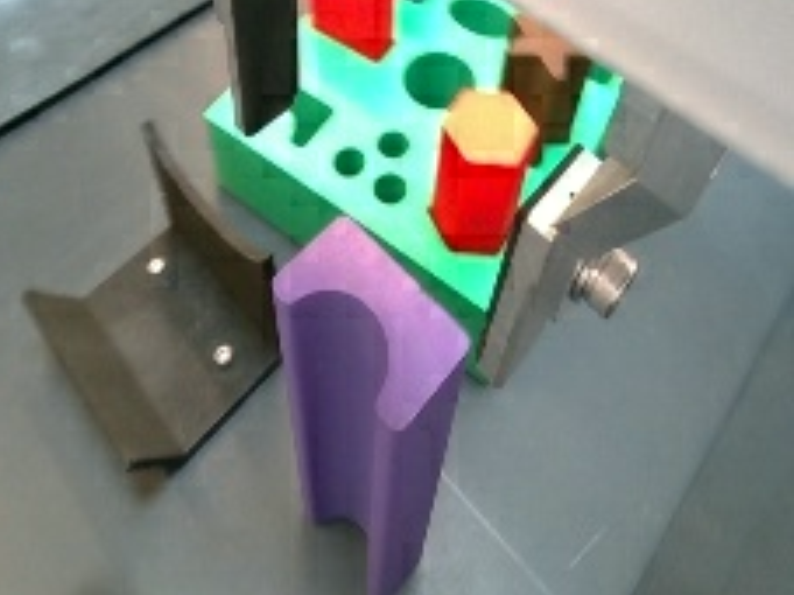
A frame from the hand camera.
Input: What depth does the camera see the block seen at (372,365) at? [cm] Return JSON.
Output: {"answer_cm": 19.5}
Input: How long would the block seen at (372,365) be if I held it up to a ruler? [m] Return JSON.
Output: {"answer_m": 0.143}
